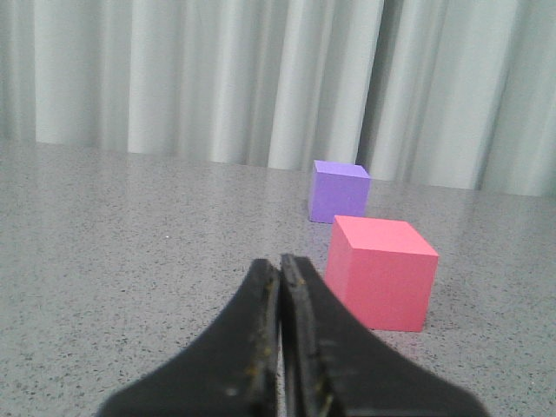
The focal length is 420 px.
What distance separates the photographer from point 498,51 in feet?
2.209

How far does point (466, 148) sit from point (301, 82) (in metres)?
0.303

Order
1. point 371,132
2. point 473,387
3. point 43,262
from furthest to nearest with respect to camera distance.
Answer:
point 371,132
point 43,262
point 473,387

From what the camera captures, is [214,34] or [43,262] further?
[214,34]

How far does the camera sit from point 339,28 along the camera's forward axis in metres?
0.680

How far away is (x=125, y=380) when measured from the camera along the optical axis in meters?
0.229

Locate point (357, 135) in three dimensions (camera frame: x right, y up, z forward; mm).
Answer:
(131, 90, 709)

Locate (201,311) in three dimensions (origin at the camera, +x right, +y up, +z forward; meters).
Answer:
(-0.053, -0.085, 0.297)

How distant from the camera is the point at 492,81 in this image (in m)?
0.686

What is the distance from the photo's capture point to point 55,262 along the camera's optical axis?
1.104 feet

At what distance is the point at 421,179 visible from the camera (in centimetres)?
76.6

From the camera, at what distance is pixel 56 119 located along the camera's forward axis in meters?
0.683

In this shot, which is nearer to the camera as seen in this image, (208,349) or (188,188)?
(208,349)

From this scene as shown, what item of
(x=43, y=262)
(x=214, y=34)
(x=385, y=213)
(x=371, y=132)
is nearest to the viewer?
(x=43, y=262)

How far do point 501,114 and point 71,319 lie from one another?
2.417 ft

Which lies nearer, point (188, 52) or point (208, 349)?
point (208, 349)

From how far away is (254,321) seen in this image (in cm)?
8.2

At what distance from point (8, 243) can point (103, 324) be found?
5.91 inches

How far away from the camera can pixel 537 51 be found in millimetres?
704

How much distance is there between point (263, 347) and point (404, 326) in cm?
25.7

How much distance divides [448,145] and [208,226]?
480 millimetres

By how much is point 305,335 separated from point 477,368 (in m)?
0.242

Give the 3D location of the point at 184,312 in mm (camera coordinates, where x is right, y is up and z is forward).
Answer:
(-65, -84, 293)
